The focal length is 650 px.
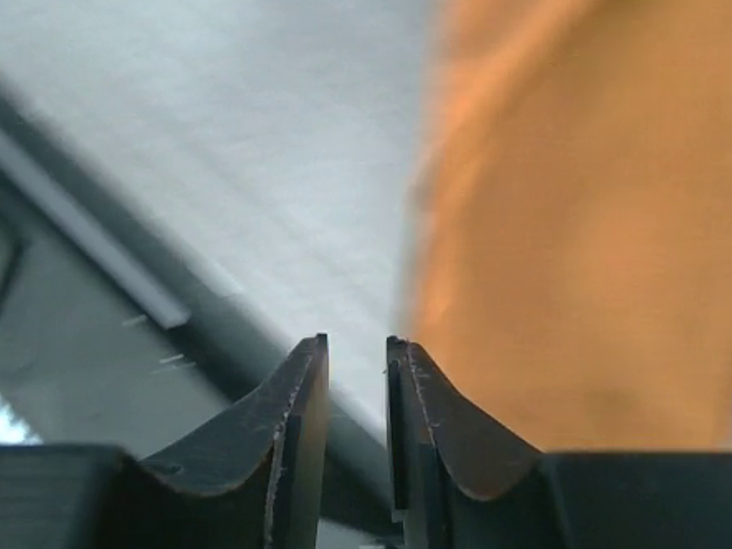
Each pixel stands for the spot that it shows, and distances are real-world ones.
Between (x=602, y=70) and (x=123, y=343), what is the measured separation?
210 millimetres

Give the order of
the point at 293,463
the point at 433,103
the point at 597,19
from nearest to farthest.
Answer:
the point at 293,463 < the point at 597,19 < the point at 433,103

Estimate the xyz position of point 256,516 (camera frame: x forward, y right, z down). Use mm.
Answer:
(65, -11, 24)

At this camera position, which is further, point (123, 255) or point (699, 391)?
point (123, 255)

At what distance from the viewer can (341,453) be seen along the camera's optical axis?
0.24m

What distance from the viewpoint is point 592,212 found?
0.582 ft

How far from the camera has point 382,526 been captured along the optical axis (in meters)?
0.24

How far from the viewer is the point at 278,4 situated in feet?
0.66

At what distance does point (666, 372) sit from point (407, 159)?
97mm

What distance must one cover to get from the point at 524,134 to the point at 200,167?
11.5cm

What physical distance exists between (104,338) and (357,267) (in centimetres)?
12.8

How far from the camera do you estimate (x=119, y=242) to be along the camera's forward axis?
0.863 feet

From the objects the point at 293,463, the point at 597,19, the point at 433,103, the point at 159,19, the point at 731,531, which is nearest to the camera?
the point at 731,531

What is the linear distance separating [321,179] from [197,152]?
5.0cm

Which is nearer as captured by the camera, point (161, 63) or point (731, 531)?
point (731, 531)

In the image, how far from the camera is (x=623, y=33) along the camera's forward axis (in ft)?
0.53

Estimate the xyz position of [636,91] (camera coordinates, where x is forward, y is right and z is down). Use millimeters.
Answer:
(165, 69, -47)

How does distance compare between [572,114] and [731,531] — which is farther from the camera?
[572,114]

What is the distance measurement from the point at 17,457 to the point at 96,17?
0.780 feet

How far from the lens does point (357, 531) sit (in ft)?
0.80

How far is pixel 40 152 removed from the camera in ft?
0.87

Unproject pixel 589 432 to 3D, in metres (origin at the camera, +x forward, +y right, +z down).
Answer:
(0.194, 0.067, 0.048)

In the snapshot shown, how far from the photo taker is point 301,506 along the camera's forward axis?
101 millimetres
